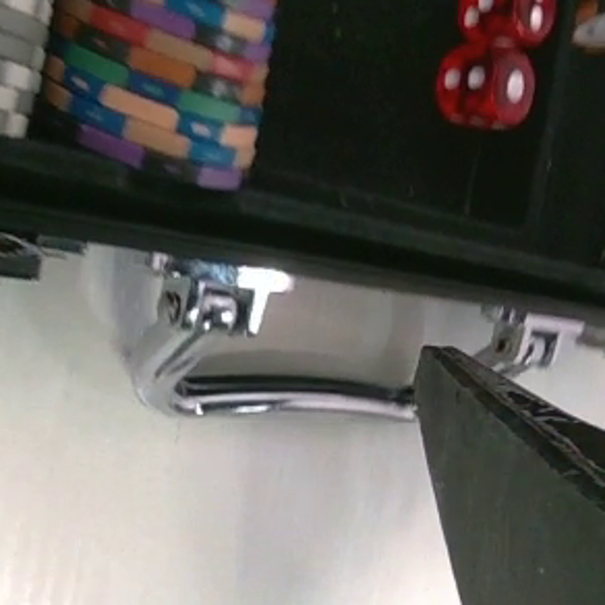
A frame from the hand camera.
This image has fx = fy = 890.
How wide is the red die at pixel <481, 75> from the gripper's point of view? Tell me briefly.
Answer: 2.3 cm wide.
